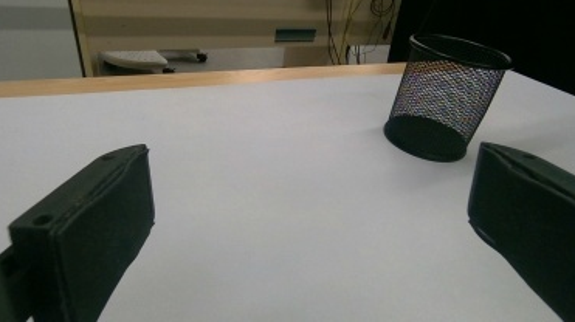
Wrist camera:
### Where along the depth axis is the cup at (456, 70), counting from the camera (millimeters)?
272 mm

